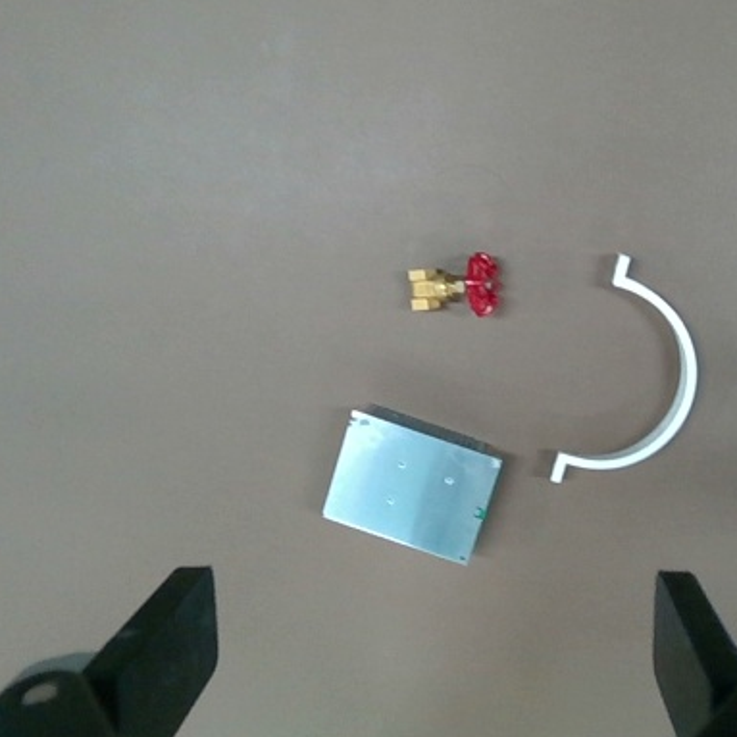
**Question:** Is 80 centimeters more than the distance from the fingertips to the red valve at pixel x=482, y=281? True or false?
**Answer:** true

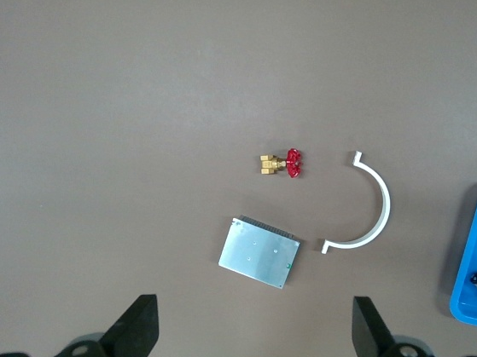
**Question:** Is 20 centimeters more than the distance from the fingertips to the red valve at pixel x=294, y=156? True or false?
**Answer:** false

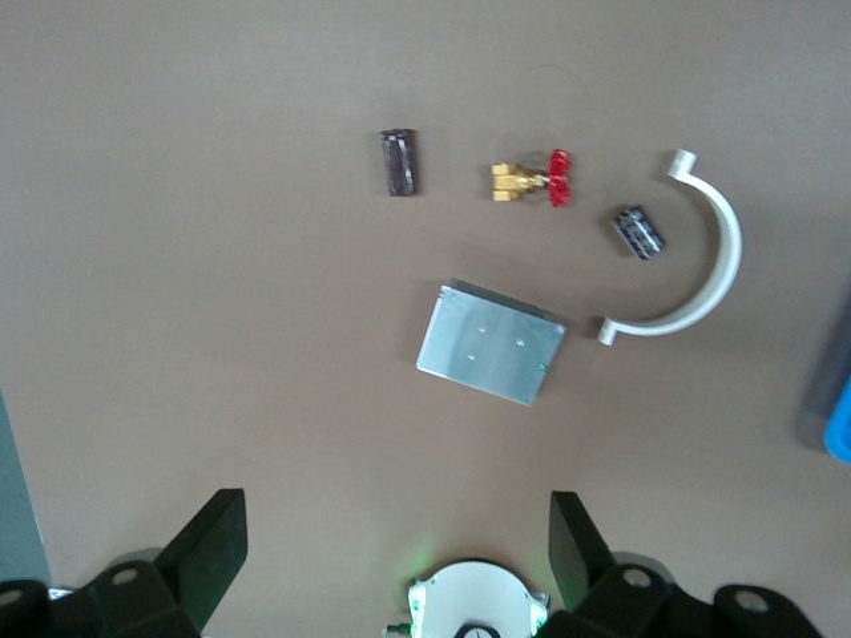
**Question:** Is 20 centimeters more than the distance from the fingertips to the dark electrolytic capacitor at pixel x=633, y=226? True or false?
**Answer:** false

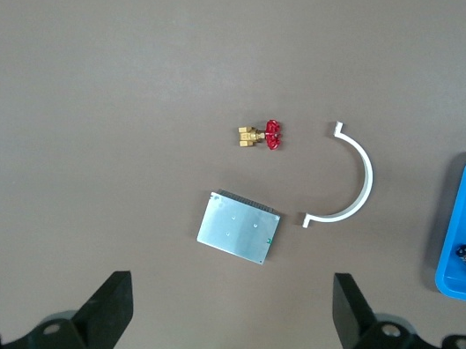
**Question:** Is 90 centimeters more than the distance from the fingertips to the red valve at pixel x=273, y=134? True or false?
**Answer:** true

